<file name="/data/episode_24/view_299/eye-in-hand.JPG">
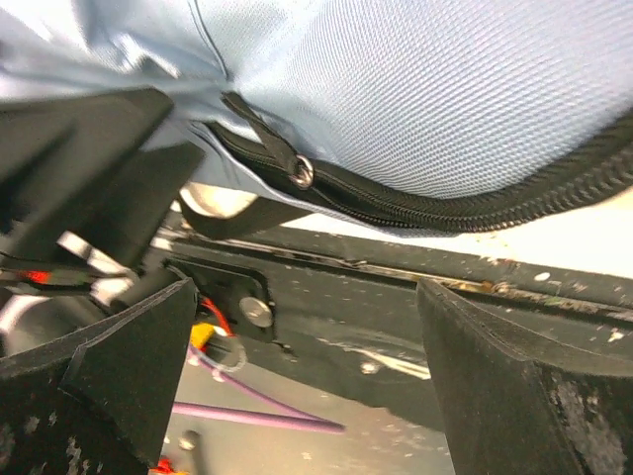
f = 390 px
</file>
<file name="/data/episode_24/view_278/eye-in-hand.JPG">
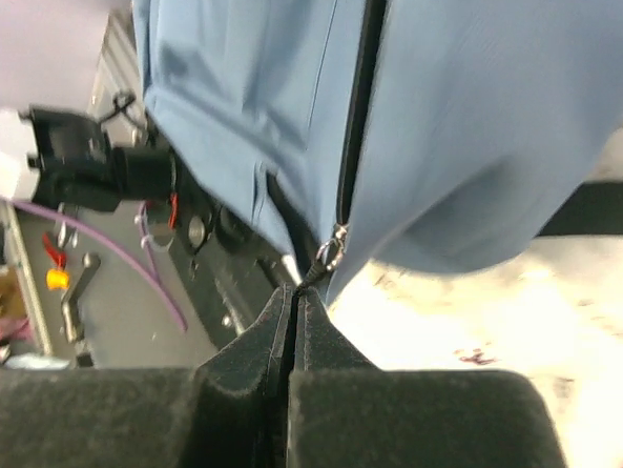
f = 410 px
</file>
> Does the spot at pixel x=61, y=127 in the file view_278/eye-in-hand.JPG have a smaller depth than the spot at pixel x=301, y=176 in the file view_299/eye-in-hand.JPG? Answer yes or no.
no
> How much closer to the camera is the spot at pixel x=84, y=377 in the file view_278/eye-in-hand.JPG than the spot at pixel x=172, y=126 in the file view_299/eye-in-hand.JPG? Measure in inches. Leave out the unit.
6.5
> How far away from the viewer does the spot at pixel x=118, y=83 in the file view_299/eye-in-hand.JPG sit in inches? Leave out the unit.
6.9
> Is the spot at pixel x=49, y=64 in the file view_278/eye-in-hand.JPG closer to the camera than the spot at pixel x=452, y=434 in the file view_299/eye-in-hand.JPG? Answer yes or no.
no
